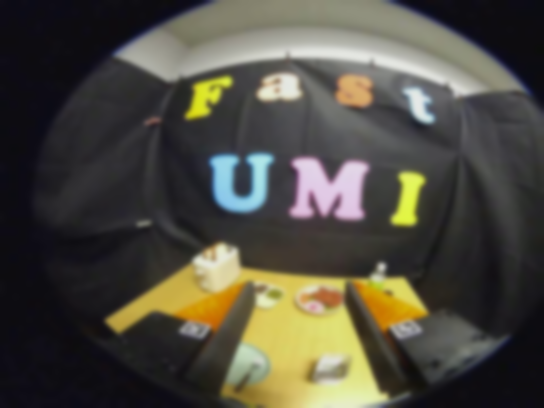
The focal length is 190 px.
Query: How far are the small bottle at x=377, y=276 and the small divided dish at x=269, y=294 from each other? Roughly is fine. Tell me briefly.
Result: Best guess: 43cm.
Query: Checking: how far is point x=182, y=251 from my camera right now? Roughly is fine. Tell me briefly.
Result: Depth: 111cm.
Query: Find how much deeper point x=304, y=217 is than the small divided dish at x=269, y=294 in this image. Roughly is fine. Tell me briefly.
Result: Roughly 19cm.
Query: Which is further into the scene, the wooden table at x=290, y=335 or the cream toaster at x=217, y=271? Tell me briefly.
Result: The cream toaster, I'd say.
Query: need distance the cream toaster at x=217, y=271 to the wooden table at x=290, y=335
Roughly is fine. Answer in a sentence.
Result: It's about 40cm.
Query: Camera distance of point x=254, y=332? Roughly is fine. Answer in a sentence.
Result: It's about 46cm away.
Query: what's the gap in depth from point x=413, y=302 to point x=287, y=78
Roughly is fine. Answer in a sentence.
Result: My estimate is 30cm.
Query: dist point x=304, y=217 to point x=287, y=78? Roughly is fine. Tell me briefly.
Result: About 86cm, straight-line.
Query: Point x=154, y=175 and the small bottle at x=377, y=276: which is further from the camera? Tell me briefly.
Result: Looks like point x=154, y=175.
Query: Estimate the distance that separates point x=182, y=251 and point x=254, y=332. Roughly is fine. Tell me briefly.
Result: Somewhere around 85cm.
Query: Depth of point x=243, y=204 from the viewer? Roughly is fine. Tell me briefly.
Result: 94cm from the camera.
